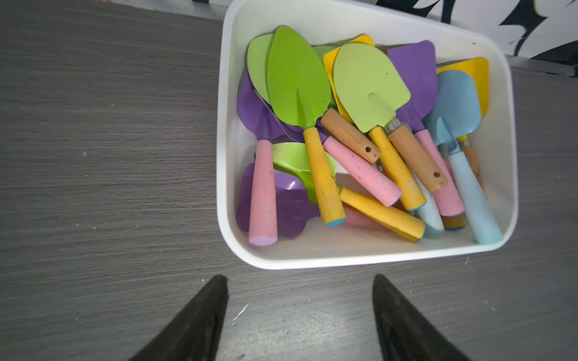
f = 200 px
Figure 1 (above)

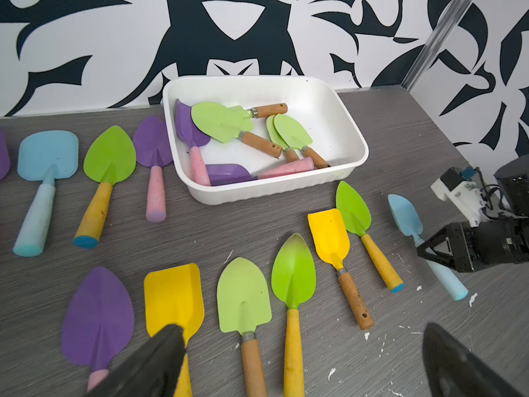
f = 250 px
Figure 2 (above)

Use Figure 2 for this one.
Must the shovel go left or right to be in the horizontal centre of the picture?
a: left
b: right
b
